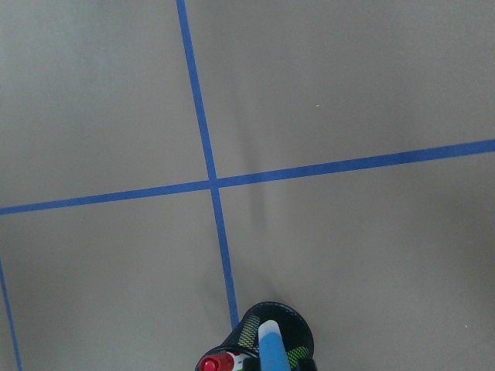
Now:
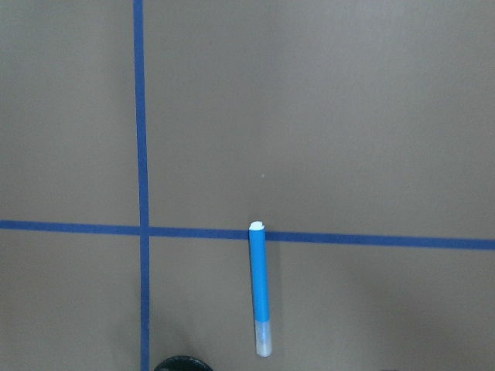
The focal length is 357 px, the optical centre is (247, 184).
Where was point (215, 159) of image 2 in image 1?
[266, 100]
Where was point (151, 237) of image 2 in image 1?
[219, 189]
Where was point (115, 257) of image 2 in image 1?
[192, 213]
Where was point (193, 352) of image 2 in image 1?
[277, 296]
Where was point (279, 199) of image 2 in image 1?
[337, 126]
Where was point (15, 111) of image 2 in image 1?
[95, 99]
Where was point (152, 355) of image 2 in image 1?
[239, 302]
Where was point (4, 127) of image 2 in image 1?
[89, 114]
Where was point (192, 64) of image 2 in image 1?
[230, 13]
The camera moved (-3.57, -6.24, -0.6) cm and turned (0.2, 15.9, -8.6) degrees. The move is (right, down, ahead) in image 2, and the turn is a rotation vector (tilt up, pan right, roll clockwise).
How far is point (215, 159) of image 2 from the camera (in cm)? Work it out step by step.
Same point in image 1: (266, 100)
Lens distortion: small
Corrected for the turn = (266, 100) rotated by (-0.2, -15.9, 8.6) degrees = (179, 96)
Parallax in y = 96 - 159 = -63 px
Pixels from centre = 96 - 184 = -88 px
Depth = (focal length * move down - pixels from centre * move ahead) / parallax = (357 * (-6.24) - (-88) * (-0.6)) / (-63) = (-2227.68 - 52.8) / (-63) = -2280.48 / (-63) = 36.2 cm
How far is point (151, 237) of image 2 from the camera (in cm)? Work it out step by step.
Same point in image 1: (219, 189)
Lens distortion: small
Corrected for the turn = (219, 189) rotated by (-0.2, -15.9, 8.6) degrees = (114, 178)
Parallax in y = 178 - 237 = -59 px
Pixels from centre = 178 - 184 = -6 px
Depth = (focal length * move down - pixels from centre * move ahead) / parallax = (357 * (-6.24) - (-6) * (-0.6)) / (-59) = (-2227.68 - 3.6) / (-59) = -2231.28 / (-59) = 37.8 cm
